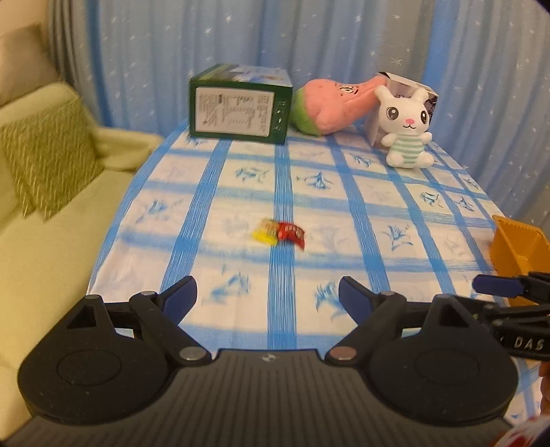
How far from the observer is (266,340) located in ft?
0.736

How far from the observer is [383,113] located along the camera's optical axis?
479mm

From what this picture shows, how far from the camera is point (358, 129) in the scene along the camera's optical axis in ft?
2.194

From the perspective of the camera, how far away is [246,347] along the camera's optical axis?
0.217 meters

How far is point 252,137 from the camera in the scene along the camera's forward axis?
1.655 ft

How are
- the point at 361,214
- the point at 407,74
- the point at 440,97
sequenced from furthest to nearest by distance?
the point at 440,97
the point at 407,74
the point at 361,214

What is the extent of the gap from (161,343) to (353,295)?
89 millimetres

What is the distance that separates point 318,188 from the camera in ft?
1.364

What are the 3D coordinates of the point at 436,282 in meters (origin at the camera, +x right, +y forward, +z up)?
(0.231, 0.292, -0.089)

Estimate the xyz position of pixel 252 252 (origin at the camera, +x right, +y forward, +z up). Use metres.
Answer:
(-0.018, 0.303, -0.042)

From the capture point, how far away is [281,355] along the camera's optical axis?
0.197ft

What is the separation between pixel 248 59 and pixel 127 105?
0.624 m

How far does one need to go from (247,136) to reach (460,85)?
730mm

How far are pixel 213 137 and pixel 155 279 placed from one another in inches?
13.39

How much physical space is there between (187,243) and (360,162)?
382 millimetres

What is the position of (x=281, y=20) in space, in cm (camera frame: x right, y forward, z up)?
(4.1, 64.0, 62.7)

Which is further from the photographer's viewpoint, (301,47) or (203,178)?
(301,47)

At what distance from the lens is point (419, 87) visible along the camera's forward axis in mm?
471

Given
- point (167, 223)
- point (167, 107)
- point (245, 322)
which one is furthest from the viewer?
point (167, 107)

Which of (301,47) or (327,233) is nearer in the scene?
(327,233)

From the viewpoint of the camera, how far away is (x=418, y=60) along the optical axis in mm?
568

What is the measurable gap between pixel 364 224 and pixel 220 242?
8.27 inches

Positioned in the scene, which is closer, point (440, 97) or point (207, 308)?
point (207, 308)
